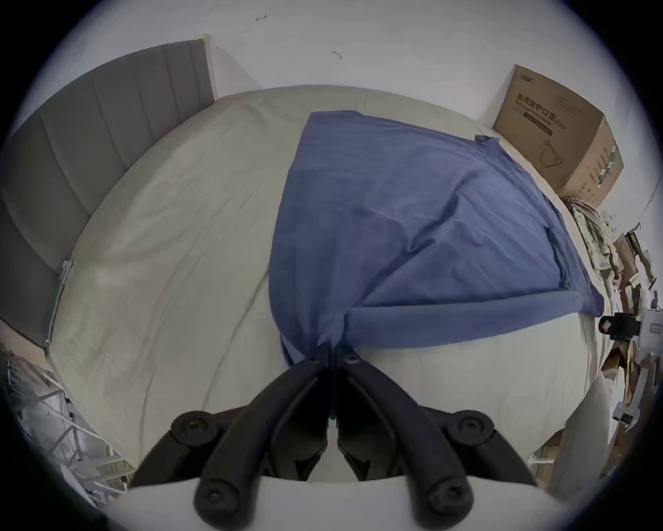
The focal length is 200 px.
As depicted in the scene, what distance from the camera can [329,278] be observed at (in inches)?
6.32

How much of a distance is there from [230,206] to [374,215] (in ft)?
0.517

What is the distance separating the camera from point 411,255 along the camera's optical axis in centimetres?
17.3

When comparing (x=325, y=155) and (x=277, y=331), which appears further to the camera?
(x=325, y=155)

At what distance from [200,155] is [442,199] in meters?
0.398

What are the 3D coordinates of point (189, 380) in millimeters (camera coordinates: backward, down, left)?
(-109, 89, 111)

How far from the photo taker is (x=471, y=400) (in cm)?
11.3

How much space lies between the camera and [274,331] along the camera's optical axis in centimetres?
13.5

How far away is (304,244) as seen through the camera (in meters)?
0.172

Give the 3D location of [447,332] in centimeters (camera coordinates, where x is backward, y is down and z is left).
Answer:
(-14.4, 5.7, -9.9)

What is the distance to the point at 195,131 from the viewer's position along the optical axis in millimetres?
344

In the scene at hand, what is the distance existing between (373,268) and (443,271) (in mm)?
69

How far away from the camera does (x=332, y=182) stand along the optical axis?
218 mm

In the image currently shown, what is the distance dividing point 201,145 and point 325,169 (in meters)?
0.290

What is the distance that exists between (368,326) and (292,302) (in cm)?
6.1

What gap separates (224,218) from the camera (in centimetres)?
18.7

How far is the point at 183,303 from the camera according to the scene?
0.139m

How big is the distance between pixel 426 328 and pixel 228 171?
0.991 ft

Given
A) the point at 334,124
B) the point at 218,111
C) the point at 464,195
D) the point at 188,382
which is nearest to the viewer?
the point at 188,382

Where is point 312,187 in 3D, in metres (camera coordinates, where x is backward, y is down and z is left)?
(-0.212, -0.091, 0.022)

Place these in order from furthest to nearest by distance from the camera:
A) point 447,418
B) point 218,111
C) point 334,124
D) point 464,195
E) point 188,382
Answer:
point 218,111 → point 334,124 → point 464,195 → point 188,382 → point 447,418

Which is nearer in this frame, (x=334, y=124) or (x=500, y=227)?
(x=500, y=227)
